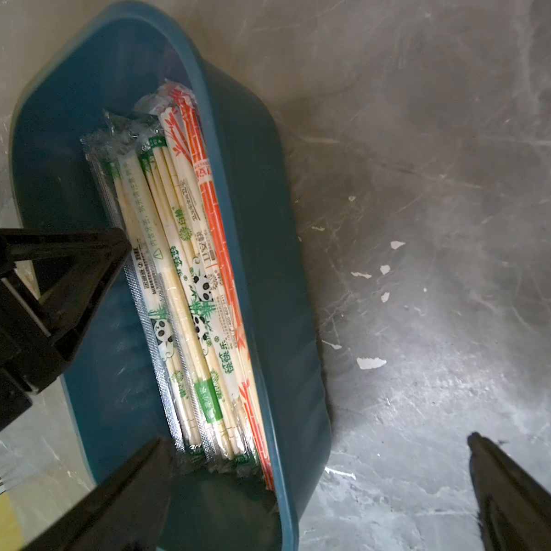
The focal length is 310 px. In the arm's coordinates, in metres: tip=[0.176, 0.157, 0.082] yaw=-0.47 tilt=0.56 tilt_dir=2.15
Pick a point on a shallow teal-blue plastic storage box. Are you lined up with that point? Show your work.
Shallow teal-blue plastic storage box: pixel (90, 73)
Where the gripper would land: (380, 352)
Offset right in the picture ≈ -0.131 m
Offset up in the picture ≈ 0.128 m
Picture right, in the arm's axes = (cos(yaw), sin(yaw)) = (cos(-0.47), sin(-0.47)) = (0.892, -0.453)
Picture up, in the arm's axes = (-sin(yaw), cos(yaw)) = (0.453, 0.892)
Move = offset right * picture right + offset up * picture up = -0.131 * (0.892, -0.453) + 0.128 * (0.453, 0.892) = (-0.059, 0.174) m
Target = tip + move = (0.176, 0.157) + (-0.059, 0.174) = (0.117, 0.331) m
Distance to move = sqrt((-0.059)^2 + 0.174^2) = 0.184 m
Lined up (within 0.02 m)? 0.184 >= 0.02, so no
